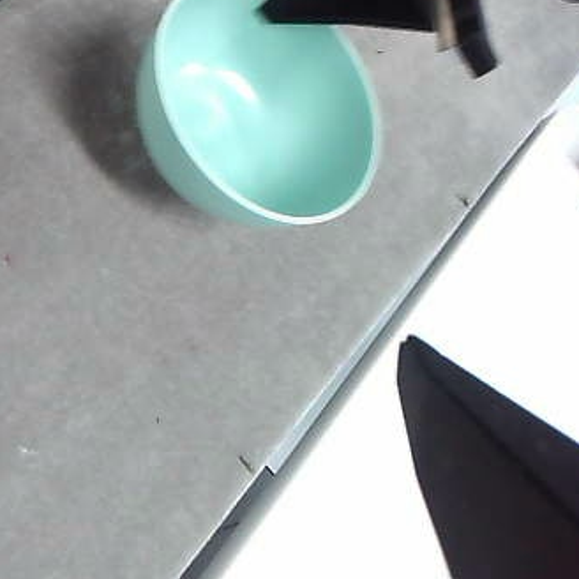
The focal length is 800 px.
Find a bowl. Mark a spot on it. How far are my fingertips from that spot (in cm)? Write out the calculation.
Where the fingertips would meet: pixel (200, 363), depth: about 12.3 cm
Bowl: pixel (260, 127), depth: about 42.4 cm
Ahead = object depth - fingertip depth = 42.4 - 12.3 = 30.1 cm
Right of the fingertips: about 3.4 cm
Down from the fingertips: about -5.2 cm
Total distance = sqrt(ahead^2 + right^2 + down^2) = sqrt(30.1^2 + 3.4^2 + (-5.2)^2) = 30.7 cm
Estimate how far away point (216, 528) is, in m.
0.345
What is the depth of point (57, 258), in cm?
36.6
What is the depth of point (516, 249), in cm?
48.6
